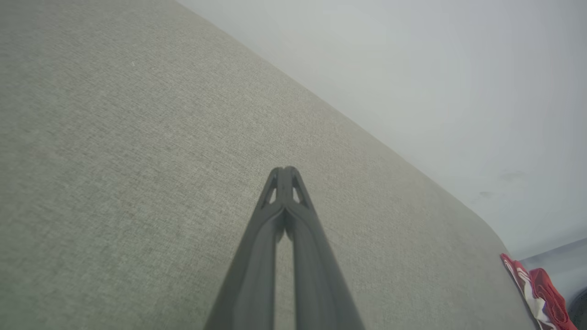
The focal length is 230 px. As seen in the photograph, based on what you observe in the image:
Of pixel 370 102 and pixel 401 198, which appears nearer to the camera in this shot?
pixel 401 198

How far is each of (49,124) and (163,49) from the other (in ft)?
0.523

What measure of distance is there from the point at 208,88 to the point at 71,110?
0.424ft

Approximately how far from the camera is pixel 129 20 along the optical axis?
0.270 metres

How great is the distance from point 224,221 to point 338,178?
6.46 inches

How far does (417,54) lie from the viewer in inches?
21.70

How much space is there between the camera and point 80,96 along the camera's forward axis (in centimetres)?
17.3

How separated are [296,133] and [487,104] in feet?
1.986

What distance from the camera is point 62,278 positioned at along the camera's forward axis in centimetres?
11.4

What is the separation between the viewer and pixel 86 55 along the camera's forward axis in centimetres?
20.0

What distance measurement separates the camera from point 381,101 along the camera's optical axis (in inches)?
24.98

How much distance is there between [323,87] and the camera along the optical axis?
2.087 feet

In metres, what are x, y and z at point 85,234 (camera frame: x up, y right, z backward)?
(-0.047, -0.125, -0.129)

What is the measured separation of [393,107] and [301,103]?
38.1 cm

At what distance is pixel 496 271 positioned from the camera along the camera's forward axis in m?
0.403

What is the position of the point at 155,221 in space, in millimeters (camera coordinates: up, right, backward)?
(-45, -95, -152)

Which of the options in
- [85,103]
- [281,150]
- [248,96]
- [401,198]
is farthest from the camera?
[401,198]

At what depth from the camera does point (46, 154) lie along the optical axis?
13.9 cm

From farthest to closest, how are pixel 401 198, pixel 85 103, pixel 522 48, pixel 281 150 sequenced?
pixel 522 48 > pixel 401 198 > pixel 281 150 > pixel 85 103

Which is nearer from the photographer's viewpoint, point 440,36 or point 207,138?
point 207,138

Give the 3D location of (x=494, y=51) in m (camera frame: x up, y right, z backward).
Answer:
(0.253, 0.483, -0.516)

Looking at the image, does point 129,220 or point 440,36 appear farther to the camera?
point 440,36
